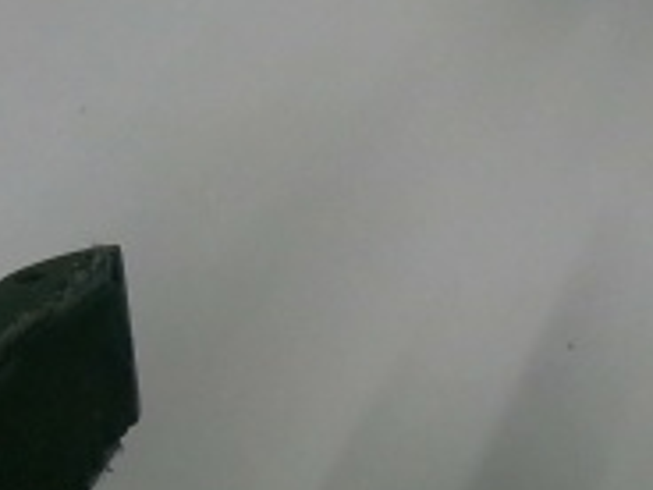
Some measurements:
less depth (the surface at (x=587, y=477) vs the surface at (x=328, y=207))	the surface at (x=587, y=477)
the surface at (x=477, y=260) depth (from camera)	167 millimeters
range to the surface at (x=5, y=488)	69 millimeters
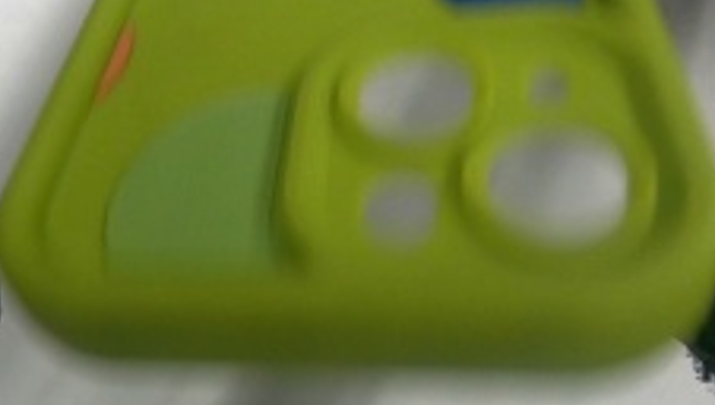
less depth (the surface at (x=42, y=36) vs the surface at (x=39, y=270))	the surface at (x=39, y=270)
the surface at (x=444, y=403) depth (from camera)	167 millimeters
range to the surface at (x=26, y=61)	169 millimeters
